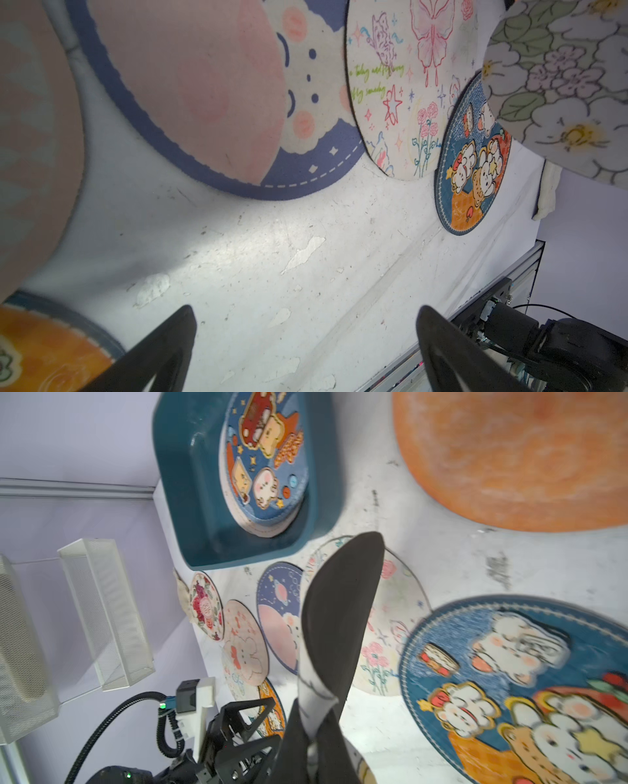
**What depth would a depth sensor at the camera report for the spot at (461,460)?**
about 6.5 inches

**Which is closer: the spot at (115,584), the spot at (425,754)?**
the spot at (425,754)

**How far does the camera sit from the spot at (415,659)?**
about 9.0 inches

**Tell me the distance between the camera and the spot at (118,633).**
about 19.6 inches

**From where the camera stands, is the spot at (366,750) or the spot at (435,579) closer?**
the spot at (435,579)

